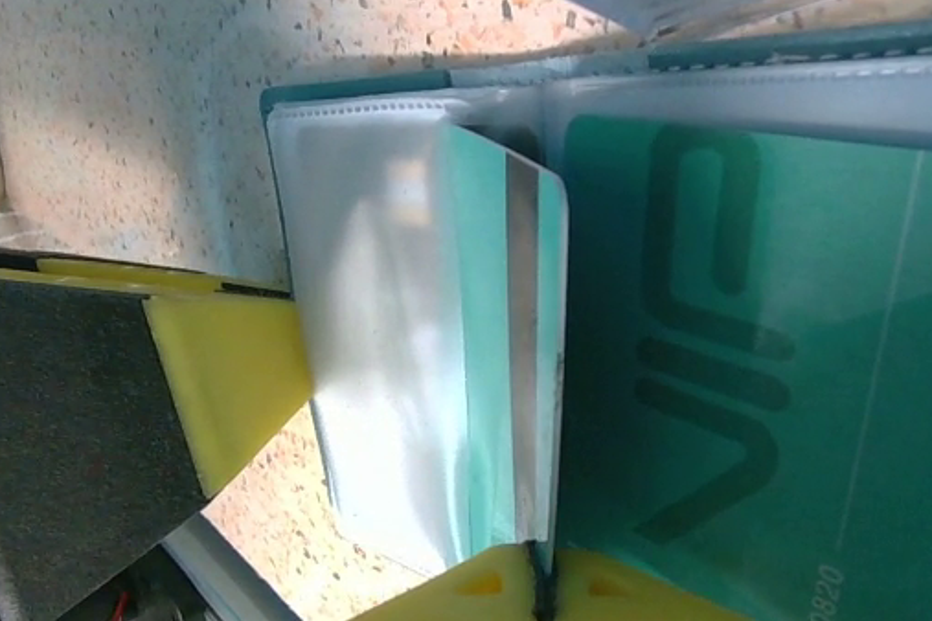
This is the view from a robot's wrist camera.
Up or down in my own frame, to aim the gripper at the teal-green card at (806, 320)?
Up
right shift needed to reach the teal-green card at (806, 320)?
Yes
